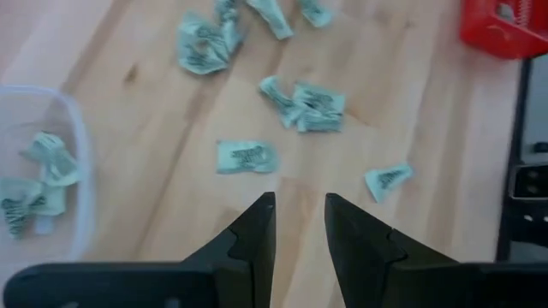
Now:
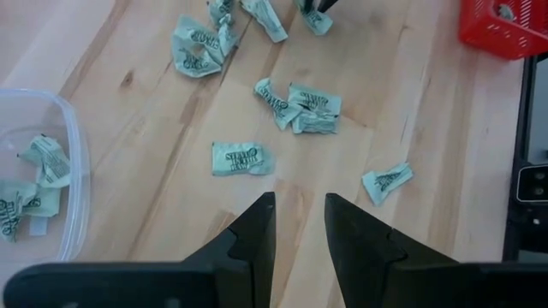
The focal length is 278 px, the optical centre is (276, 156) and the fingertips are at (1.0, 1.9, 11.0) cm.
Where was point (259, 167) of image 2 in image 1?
[264, 165]
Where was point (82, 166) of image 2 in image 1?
[89, 164]
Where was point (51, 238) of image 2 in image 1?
[57, 236]
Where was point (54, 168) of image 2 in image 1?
[59, 165]
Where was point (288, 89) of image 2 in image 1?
[293, 87]
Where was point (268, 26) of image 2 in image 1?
[272, 22]
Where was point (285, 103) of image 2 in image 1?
[290, 101]
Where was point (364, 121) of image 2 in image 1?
[366, 119]
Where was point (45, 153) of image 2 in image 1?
[49, 151]
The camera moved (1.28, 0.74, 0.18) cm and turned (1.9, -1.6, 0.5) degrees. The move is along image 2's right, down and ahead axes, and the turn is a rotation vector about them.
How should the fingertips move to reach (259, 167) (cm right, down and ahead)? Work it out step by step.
Match in image 1: (264, 165)
Lens distortion: small
Without the rotation = (264, 165) rotated by (-1.9, 1.6, -0.5) degrees = (272, 174)
Parallax in x = 272 − 259 = 13 px
Pixels from centre = 272 − 276 = -4 px
Depth = (focal length × move right − pixels from centre × move ahead) / parallax = (278 × 1.28 − (-4) × 0.18) / 13 = (355.84 − (-0.72)) / 13 = 356.56 / 13 = 27.4 cm
Right of the camera = (x − centre x) × depth / focal length = (259 − 276) × 27.4 / 278 = -1.7 cm
Down from the camera = (y − centre y) × depth / focal length = (167 − 156) × 27.4 / 278 = 1.1 cm
From the fingertips = (right, down, depth) − fingertips = (-1.7, 1.1, 27.4) − (1.0, 1.9, 11.0) = (-2.7, -0.8, 16.4) cm
If I closed now, would that point be between the fingertips? no
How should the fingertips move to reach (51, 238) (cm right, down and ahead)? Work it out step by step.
Match in image 1: (57, 236)
Lens distortion: small
Without the rotation = (57, 236) rotated by (-1.9, 1.6, -0.5) degrees = (68, 246)
Parallax in x = 68 − 51 = 17 px
Pixels from centre = 68 − 276 = -208 px
Depth = (focal length × move right − pixels from centre × move ahead) / parallax = (278 × 1.28 − (-208) × 0.18) / 17 = (355.84 − (-37.44)) / 17 = 393.28 / 17 = 23.1 cm
Right of the camera ≈ -18.9 cm
Down from the camera ≈ 6.9 cm
From the fingertips = (right, down, depth) − fingertips = (-18.9, 6.9, 23.1) − (1.0, 1.9, 11.0) = (-19.9, 5.0, 12.1) cm
If I closed now, would that point be between the fingertips? no
